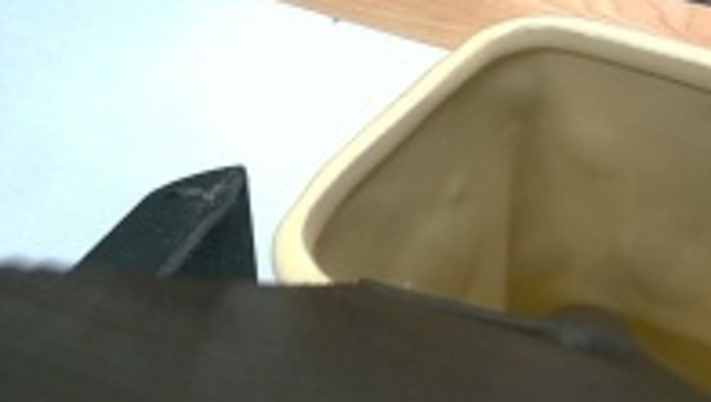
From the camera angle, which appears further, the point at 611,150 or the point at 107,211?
the point at 107,211

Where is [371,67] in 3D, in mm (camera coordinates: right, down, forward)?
(8, -58, 350)

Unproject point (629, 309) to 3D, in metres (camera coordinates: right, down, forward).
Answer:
(0.068, 0.027, 0.188)

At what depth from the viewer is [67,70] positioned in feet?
1.287

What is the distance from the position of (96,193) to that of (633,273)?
0.727ft

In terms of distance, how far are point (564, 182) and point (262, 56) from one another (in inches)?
8.69

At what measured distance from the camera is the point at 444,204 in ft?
0.550

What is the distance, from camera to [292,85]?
352 millimetres

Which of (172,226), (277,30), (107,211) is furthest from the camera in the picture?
(277,30)

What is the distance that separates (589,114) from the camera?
163mm

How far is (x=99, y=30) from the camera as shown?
0.413 m

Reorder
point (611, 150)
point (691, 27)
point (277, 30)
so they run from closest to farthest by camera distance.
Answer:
point (611, 150), point (691, 27), point (277, 30)

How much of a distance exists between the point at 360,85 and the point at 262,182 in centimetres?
6.5

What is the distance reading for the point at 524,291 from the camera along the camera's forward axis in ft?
0.651

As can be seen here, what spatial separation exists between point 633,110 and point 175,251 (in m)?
0.103

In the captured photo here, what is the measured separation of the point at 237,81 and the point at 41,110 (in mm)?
89

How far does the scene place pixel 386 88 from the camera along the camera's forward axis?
33.7 cm

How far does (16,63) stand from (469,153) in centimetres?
30.7

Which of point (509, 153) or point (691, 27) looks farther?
point (691, 27)

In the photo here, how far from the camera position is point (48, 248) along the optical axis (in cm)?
31.0

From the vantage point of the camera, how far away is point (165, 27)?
40.4 cm

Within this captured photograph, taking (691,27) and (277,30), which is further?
(277,30)

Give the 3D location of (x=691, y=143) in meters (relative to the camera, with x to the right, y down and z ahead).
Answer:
(0.066, -0.012, 0.150)
